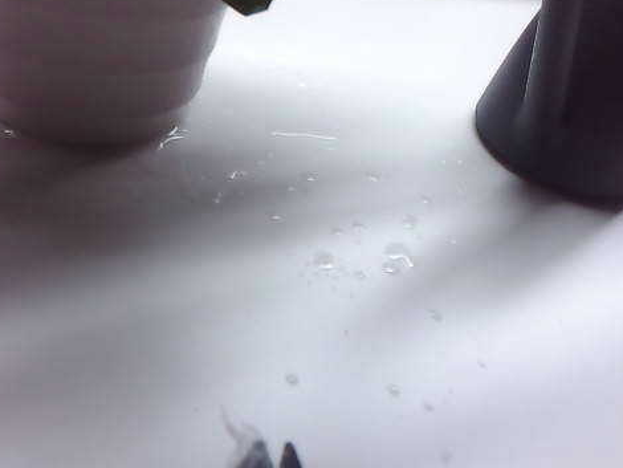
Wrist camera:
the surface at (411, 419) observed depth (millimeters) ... 241
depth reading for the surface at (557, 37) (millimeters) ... 328
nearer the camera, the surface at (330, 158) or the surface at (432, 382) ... surface at (432, 382)
